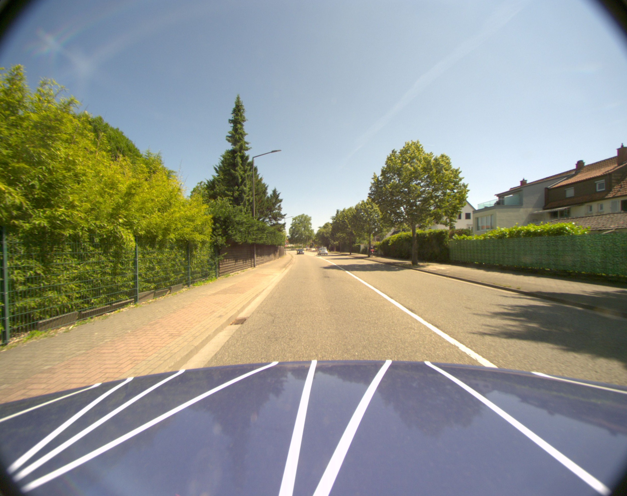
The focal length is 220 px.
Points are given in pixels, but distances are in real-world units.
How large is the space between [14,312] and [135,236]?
2639 millimetres

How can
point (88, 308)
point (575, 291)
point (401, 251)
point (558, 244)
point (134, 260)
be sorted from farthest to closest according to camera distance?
point (401, 251), point (558, 244), point (575, 291), point (134, 260), point (88, 308)

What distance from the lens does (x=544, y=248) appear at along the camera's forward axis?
377 inches

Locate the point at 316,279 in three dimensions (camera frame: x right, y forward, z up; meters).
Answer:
(0.08, 11.44, -1.50)

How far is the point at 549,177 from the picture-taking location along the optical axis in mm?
32697

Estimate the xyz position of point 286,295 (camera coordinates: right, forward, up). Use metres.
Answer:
(-1.01, 7.98, -1.61)

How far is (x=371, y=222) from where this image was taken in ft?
86.8

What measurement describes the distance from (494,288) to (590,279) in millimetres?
3835

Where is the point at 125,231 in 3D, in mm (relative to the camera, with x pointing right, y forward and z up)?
(-4951, 5756, 495)

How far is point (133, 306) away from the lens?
5943 mm

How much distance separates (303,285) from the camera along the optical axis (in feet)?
31.8

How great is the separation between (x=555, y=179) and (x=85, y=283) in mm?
45526

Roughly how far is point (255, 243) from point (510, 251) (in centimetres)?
1475

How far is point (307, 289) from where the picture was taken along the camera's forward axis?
894cm

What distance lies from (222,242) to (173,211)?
2683 millimetres

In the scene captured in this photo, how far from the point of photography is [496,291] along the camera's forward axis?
24.1 feet

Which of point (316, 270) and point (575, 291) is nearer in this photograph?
point (575, 291)

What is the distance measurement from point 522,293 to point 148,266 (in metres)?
11.5

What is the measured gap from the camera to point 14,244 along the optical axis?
12.3 feet

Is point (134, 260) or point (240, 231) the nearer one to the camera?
point (134, 260)

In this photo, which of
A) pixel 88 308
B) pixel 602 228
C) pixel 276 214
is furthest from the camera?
pixel 276 214

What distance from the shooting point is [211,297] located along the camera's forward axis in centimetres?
751

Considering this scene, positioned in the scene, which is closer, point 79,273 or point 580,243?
point 79,273
